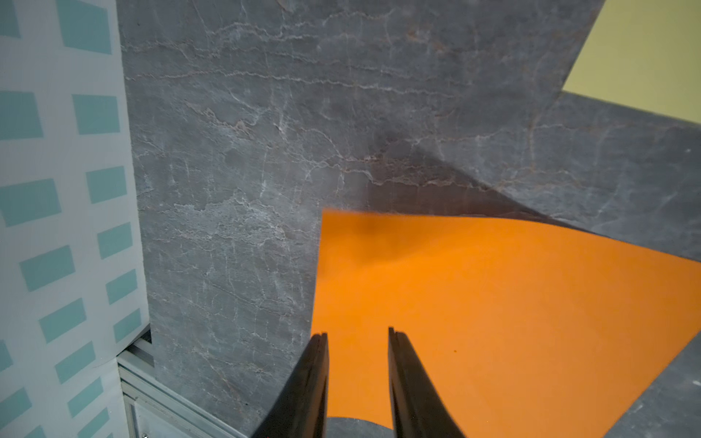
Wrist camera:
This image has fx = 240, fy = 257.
Q: Okay so which is closer to the fingers, the orange sheet at (546, 318) or the pale yellow sheet at (636, 67)?
A: Closest is the orange sheet.
